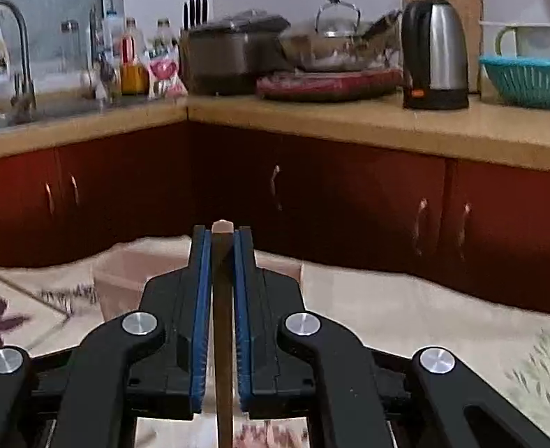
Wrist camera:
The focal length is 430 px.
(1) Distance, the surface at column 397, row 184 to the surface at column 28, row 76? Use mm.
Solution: roughly 1137 millimeters
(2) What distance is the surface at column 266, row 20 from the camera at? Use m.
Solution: roughly 1.178 meters
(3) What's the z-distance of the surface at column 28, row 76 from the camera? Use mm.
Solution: roughly 1138 millimeters
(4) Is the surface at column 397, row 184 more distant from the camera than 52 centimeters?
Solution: yes
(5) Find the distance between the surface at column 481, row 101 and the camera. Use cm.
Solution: roughly 89.8 centimeters
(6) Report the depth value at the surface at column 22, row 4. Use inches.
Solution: roughly 50.9 inches
